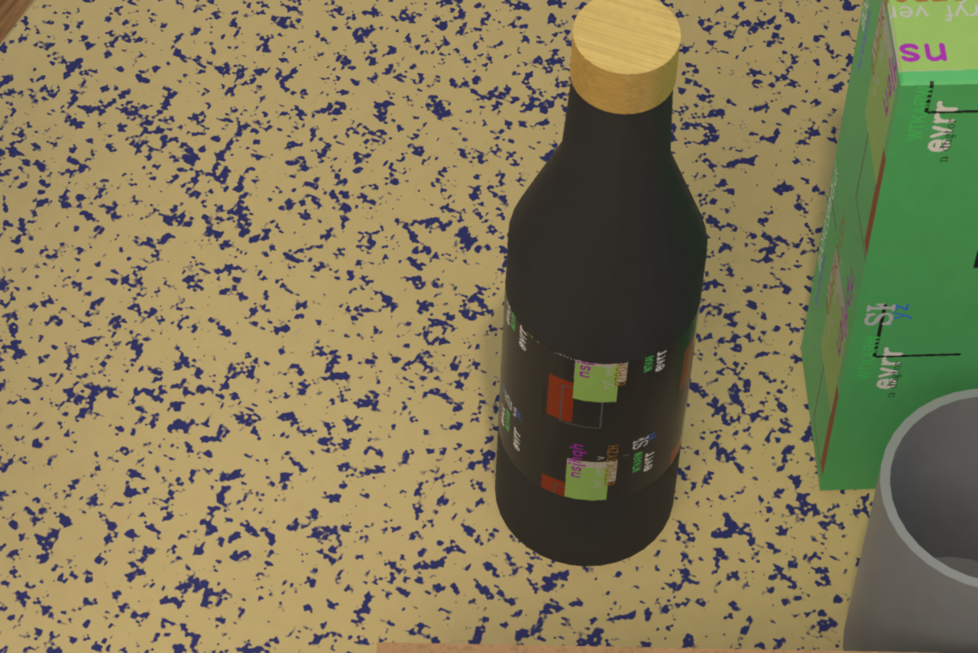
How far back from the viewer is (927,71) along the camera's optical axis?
36.04 inches

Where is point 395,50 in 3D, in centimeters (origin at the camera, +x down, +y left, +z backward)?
(-10.2, 3.5, -119.2)

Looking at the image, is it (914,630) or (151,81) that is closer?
(914,630)

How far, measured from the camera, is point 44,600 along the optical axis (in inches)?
41.33

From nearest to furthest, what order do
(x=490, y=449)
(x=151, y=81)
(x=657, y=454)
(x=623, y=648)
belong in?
1. (x=623, y=648)
2. (x=657, y=454)
3. (x=490, y=449)
4. (x=151, y=81)

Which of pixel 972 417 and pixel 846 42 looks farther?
pixel 846 42

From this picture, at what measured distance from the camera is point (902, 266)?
98.3 centimetres

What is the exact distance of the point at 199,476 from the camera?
108.0 centimetres

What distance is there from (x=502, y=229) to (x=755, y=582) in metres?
0.166

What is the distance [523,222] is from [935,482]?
0.168m

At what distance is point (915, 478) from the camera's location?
101.6cm

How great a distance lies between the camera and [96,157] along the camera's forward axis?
1.159 metres

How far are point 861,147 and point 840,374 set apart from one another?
87 millimetres

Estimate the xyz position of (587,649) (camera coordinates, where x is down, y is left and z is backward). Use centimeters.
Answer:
(9.6, -2.9, -95.8)

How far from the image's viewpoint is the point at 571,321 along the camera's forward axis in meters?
0.956

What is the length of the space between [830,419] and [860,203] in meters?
0.098

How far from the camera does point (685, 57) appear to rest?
3.917 feet
